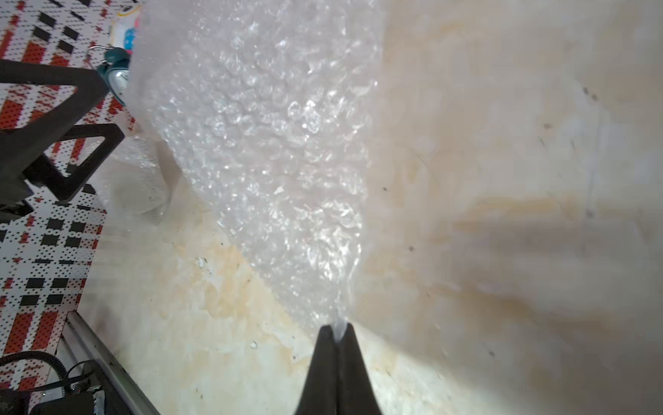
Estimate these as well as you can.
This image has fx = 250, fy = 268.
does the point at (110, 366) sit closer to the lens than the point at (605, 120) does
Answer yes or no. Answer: no
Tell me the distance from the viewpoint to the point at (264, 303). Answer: Maybe 9.2 inches.
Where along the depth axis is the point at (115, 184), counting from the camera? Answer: 14.9 inches, roughly.
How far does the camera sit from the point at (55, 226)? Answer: 21.1 inches.
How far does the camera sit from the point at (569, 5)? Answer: It's 5.8 inches away.
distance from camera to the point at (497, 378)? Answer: About 5.1 inches from the camera.
